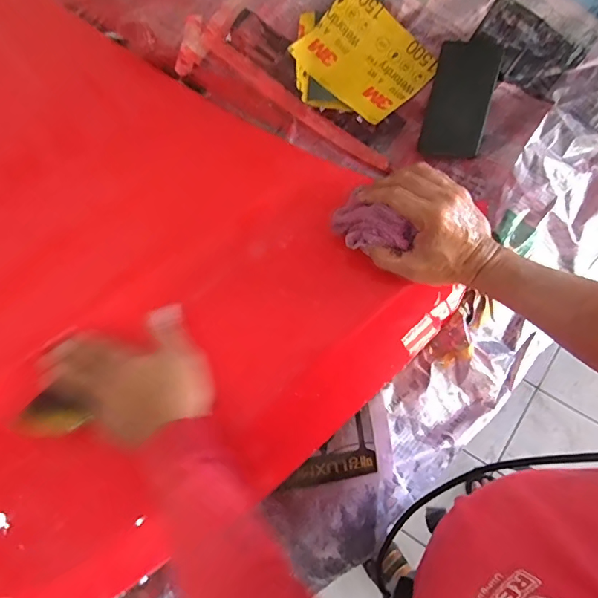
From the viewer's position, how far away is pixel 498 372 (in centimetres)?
55.6

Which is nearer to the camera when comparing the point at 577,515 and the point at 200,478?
the point at 577,515

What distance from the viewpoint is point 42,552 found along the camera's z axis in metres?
0.472

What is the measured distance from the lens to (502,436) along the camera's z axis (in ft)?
4.394

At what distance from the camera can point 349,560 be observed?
0.535 metres

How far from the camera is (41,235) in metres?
0.579

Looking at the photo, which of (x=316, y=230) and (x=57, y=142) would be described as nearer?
(x=316, y=230)

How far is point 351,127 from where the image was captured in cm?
57.0

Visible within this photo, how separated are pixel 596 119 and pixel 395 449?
435 mm

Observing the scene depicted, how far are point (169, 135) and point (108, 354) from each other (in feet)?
0.856

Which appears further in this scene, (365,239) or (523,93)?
(523,93)

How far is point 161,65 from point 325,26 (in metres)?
0.206

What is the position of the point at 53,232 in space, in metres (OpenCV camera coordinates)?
(-0.283, -0.076, 0.576)

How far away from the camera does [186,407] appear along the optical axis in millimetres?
450

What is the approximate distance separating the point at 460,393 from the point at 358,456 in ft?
0.512

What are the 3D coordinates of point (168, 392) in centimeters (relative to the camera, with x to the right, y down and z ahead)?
(-12.5, 9.2, 45.9)

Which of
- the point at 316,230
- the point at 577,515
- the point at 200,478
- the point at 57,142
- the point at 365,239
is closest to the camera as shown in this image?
the point at 577,515

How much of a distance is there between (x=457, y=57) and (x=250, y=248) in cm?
31.6

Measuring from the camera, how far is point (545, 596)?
230 millimetres

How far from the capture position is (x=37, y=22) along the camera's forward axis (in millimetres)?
643

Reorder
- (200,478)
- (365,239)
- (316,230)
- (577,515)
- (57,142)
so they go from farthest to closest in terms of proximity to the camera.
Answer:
(57,142), (316,230), (365,239), (200,478), (577,515)

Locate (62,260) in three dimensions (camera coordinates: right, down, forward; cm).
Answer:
(-27.0, -4.2, 56.4)

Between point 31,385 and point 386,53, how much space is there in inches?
21.07
